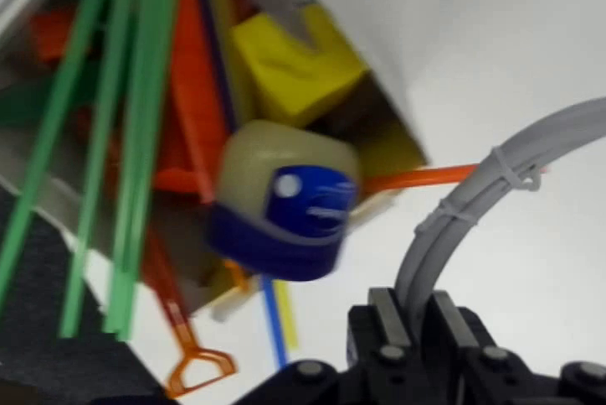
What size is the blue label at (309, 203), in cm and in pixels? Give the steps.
Real size: about 3.2 cm
Opposite edges: (305, 236), (315, 166)
Apparent size = sqrt((315 - 305)^2 + (236 - 166)^2) = 71 px
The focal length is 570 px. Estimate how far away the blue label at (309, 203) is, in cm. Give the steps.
Distance from the camera = focal length * real size / apparent size = 570 * 3.2 / 71 = 25.7 cm
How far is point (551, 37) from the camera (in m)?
0.338
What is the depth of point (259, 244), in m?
0.257
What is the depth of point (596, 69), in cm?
34.8
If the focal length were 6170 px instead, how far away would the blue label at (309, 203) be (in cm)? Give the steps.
Distance from the camera = focal length * real size / apparent size = 6170 * 3.2 / 71 = 278.1 cm
